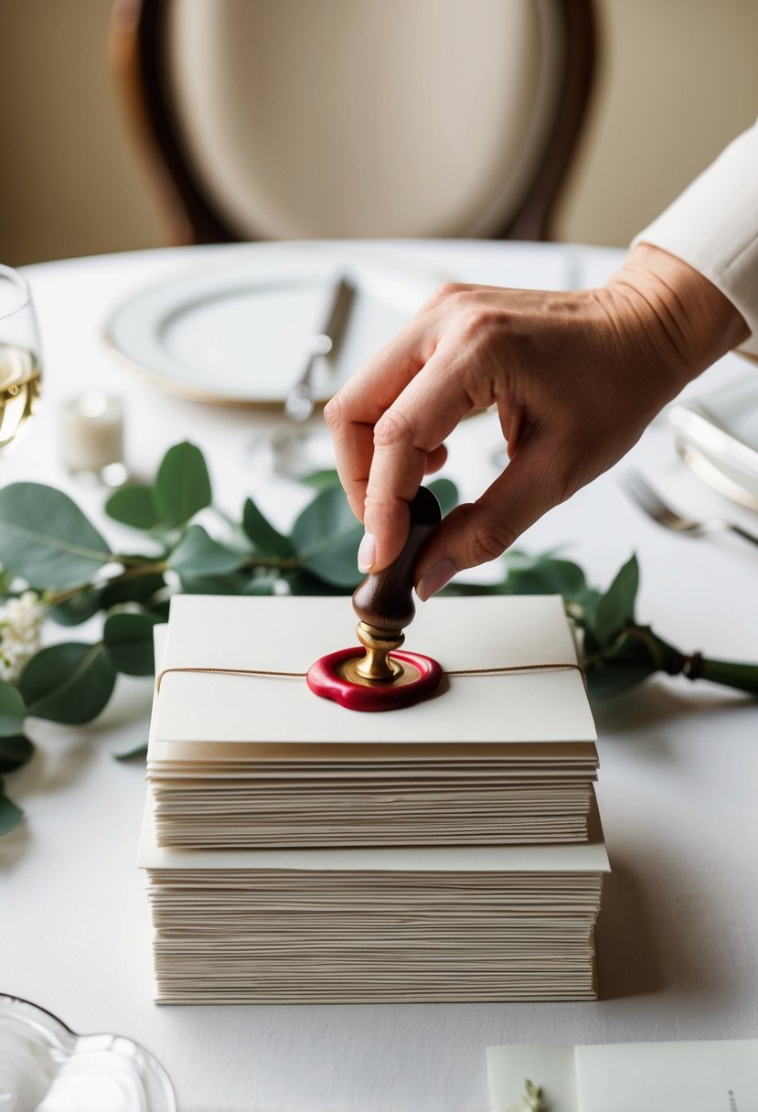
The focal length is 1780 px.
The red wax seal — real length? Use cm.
My estimate is 4.1 centimetres.
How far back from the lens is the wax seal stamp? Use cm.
The depth is 56.8 centimetres.
